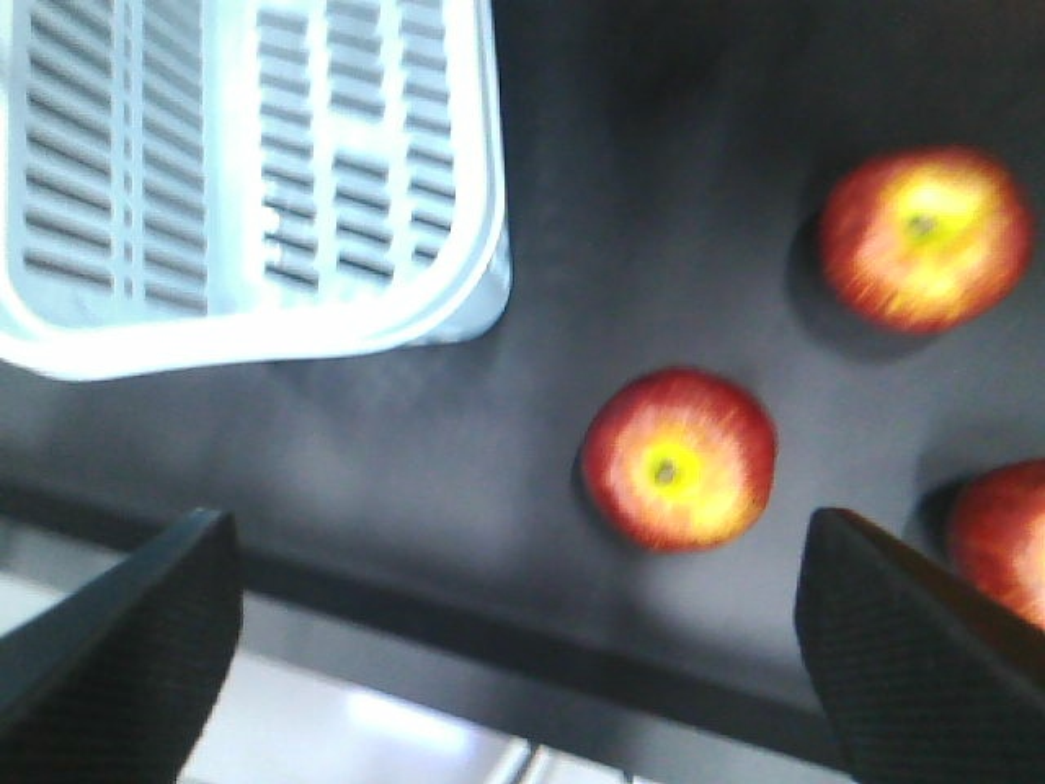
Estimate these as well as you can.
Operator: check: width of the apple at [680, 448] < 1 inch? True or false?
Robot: False.
